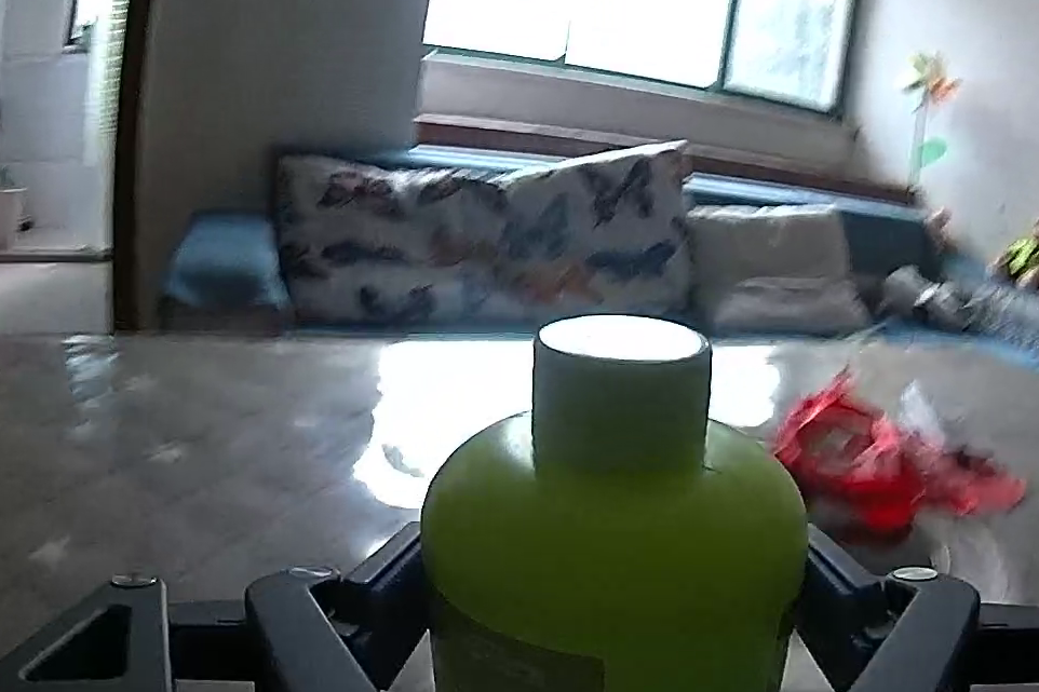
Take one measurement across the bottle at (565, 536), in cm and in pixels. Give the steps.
Physical size ≈ 5.6 cm
Endpoints: (421, 539), (807, 533)
Apparent size = √((807 − 421)² + (539 − 533)²) = 386 px
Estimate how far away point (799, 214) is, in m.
2.407
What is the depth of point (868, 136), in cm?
337.6
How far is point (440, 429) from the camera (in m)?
0.542
